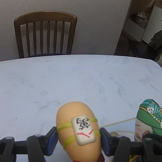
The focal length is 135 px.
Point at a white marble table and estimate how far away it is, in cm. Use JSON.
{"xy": [28, 83], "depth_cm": 36.7}
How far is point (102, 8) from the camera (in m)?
0.941
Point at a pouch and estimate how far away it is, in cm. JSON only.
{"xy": [154, 121], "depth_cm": 15.2}
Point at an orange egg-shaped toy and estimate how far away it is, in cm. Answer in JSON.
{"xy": [78, 129], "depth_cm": 13.0}
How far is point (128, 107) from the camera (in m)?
0.368
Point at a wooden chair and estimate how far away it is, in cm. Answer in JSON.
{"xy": [46, 33], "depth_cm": 91.7}
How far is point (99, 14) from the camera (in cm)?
98.3
